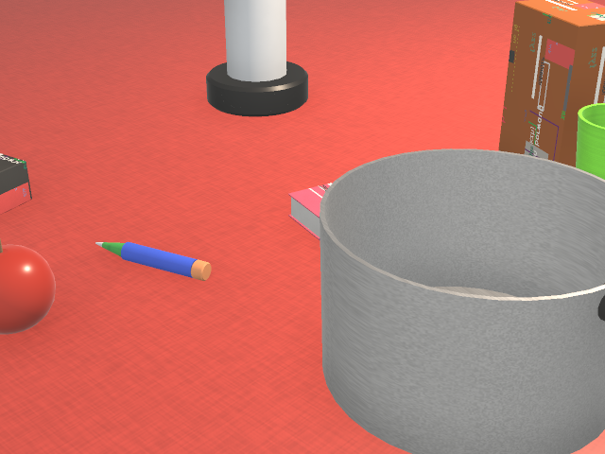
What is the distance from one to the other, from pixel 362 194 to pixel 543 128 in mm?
280

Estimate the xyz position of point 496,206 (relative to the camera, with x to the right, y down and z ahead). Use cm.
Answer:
(14.1, -1.5, 62.2)

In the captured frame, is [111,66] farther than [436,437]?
Yes

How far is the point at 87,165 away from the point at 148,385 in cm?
37.6

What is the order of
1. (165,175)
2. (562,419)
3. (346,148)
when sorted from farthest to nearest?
(346,148) > (165,175) > (562,419)

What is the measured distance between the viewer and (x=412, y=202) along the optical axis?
62.0cm

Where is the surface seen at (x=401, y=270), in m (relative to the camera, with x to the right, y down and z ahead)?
(0.074, 0.032, 0.643)

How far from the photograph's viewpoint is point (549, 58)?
2.517 ft

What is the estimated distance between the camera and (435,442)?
48.9cm

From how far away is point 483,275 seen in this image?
64.9 cm

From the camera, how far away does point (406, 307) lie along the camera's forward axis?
457 mm

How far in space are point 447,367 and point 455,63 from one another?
2.583 ft

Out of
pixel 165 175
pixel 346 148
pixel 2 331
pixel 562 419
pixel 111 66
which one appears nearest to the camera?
pixel 562 419

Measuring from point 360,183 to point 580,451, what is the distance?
0.219m

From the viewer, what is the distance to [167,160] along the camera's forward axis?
883 millimetres

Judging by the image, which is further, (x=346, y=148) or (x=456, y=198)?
(x=346, y=148)

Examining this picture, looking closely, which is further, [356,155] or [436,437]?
[356,155]

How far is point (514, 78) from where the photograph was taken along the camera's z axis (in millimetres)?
823

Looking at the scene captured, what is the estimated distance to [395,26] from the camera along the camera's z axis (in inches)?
53.40

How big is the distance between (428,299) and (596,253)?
189mm

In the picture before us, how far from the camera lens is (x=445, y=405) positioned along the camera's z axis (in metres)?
0.474

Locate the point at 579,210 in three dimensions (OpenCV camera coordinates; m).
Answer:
(0.188, -0.011, 0.585)

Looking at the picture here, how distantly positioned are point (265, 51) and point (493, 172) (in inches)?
17.48
